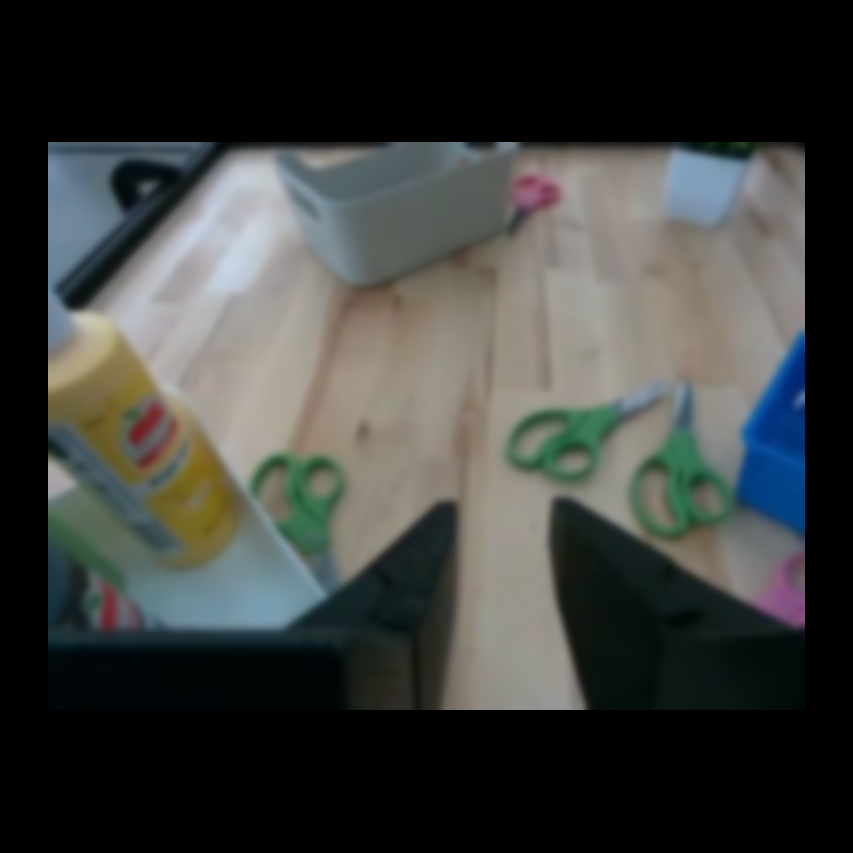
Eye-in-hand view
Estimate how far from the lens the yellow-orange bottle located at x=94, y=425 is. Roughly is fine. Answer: The depth is 8 inches.
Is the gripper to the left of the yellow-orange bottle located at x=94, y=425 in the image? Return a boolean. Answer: False
